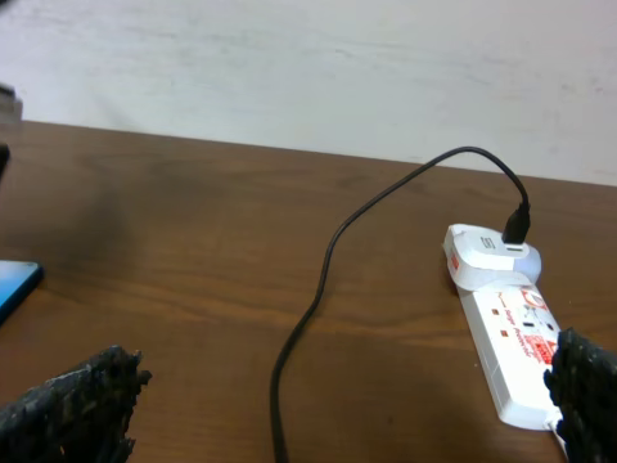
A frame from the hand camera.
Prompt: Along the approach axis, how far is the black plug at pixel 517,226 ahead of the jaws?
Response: 26.5 cm.

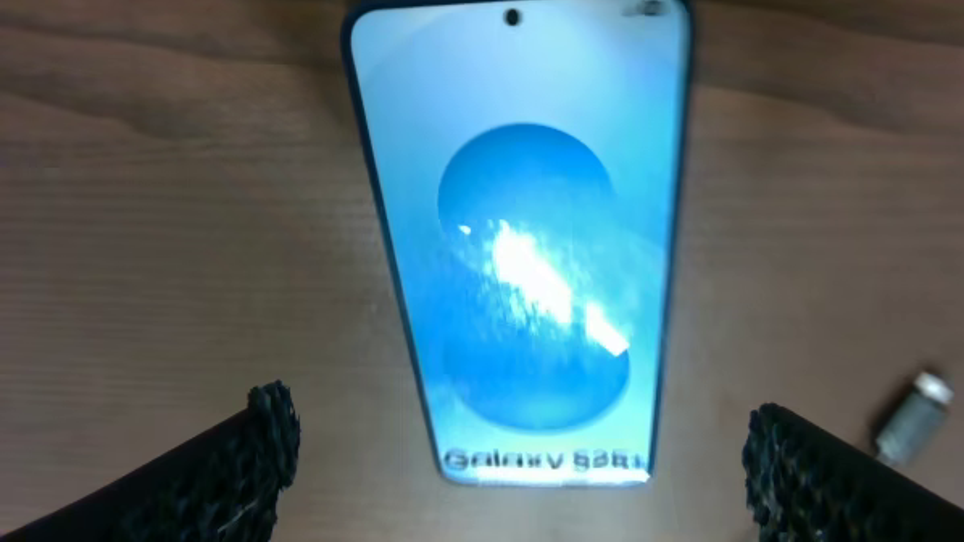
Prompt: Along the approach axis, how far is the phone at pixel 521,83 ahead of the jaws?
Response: 4.7 cm.

